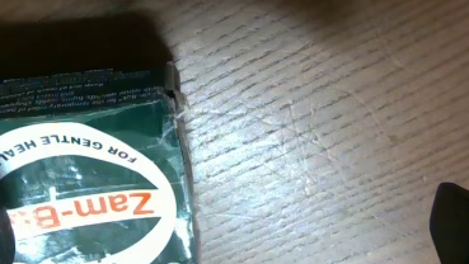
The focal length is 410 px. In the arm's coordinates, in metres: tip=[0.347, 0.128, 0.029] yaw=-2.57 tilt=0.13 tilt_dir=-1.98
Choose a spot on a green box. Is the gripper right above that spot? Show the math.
Green box: at (61, 185)
Going straight down, the gripper lands at: (196, 148)
Offset right in the picture ≈ -0.035 m
Offset up in the picture ≈ 0.005 m, ignoring height (the point only appears below the landing spot because of the viewpoint)
Picture right, in the arm's axes = (cos(yaw), sin(yaw)) = (cos(-2.57), sin(-2.57)) = (-0.841, -0.541)
Picture up, in the arm's axes = (-sin(yaw), cos(yaw)) = (0.541, -0.841)
Move = offset right × picture right + offset up × picture up = -0.035 × (-0.841, -0.541) + 0.005 × (0.541, -0.841) = (0.032, 0.015) m
Goal = tip + move = (0.347, 0.128) + (0.032, 0.015) = (0.379, 0.143) m
Length of the move = √(0.032² + 0.015²) = 0.035 m
Lined up (within 0.02 m)? 0.035 ≥ 0.02, so no
